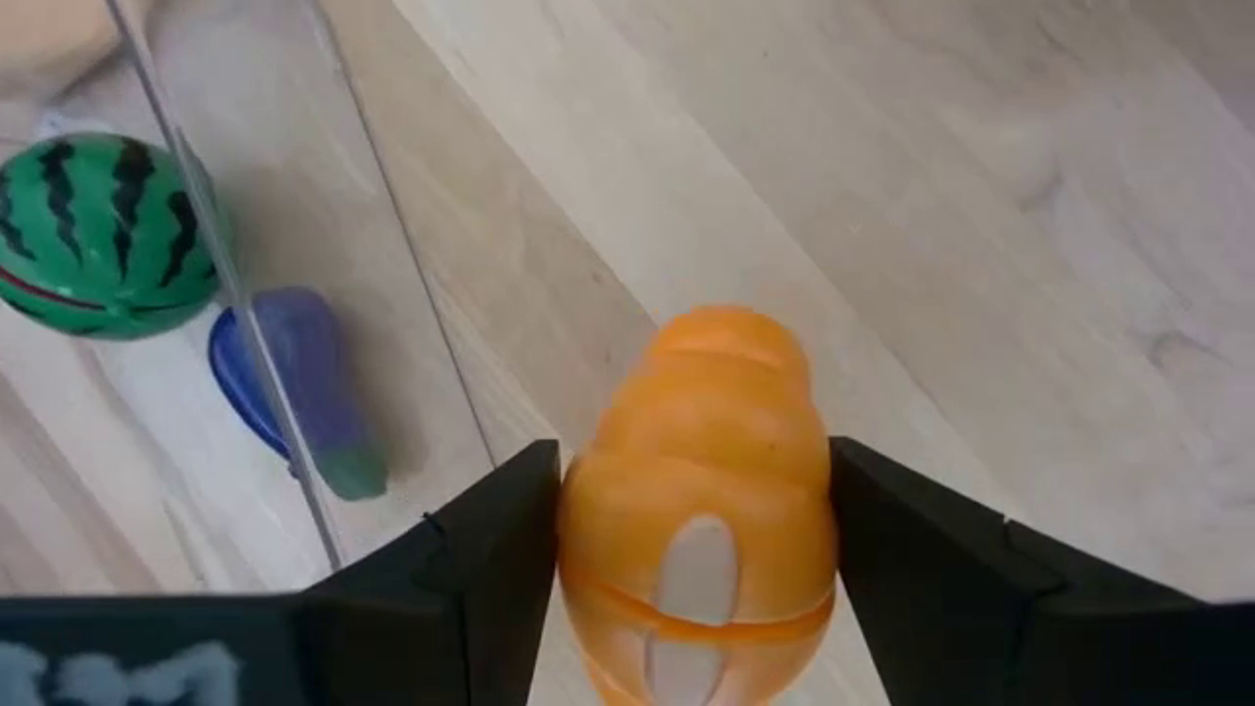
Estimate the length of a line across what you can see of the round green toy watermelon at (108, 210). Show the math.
Real size ≈ 5.9 cm
Edge pixels: (108, 134), (108, 338)
Size in pixels = 338 − 134 = 204 px
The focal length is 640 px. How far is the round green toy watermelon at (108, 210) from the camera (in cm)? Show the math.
Depth = focal length × real size / size in pixels = 640 × 5.9 / 204 = 18.5 cm
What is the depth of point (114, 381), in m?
0.251
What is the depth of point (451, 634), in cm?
5.7
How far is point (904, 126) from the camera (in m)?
0.167
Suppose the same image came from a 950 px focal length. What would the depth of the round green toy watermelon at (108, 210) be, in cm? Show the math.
Depth = focal length × real size / size in pixels = 950 × 5.9 / 204 = 27.5 cm
